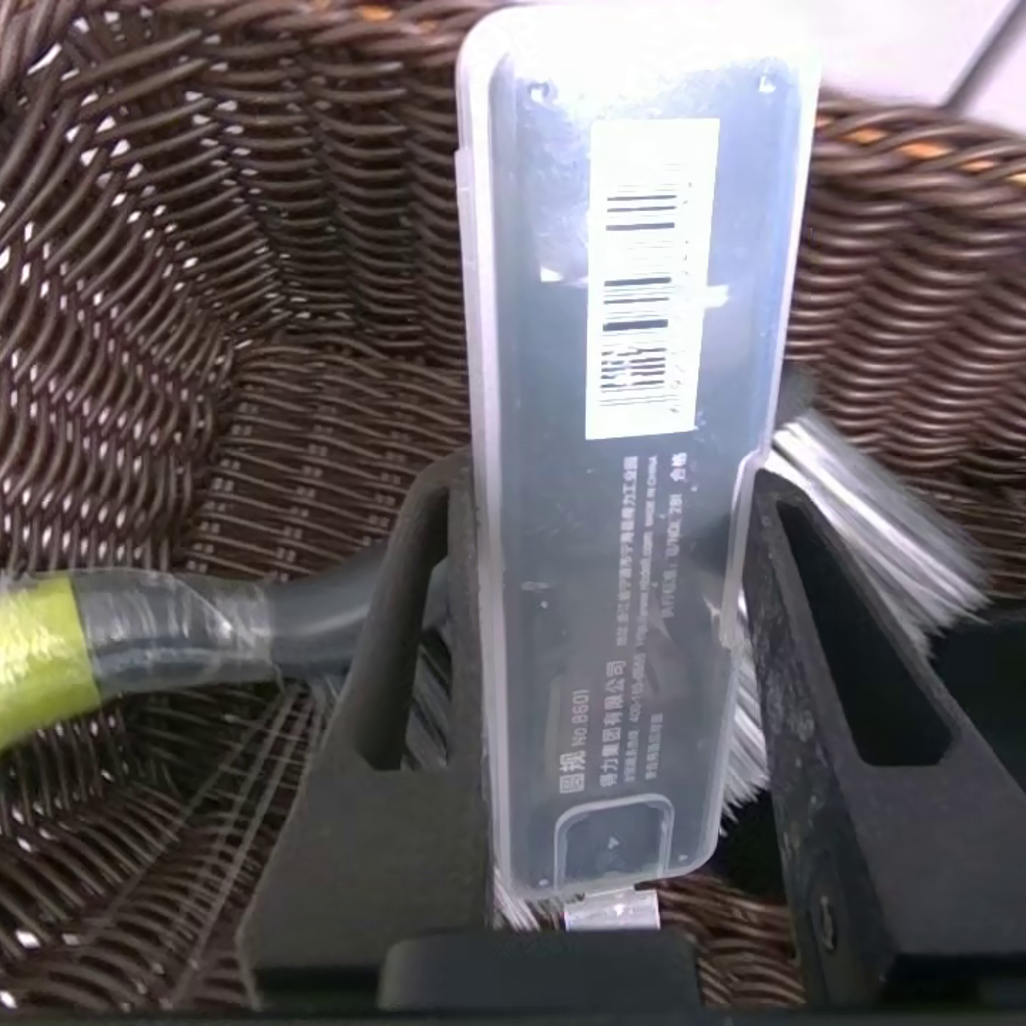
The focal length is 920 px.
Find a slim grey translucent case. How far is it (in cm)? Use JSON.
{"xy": [634, 104], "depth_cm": 11.8}
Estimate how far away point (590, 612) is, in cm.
15.3
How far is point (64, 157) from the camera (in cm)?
17.7
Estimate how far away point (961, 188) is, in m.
0.17
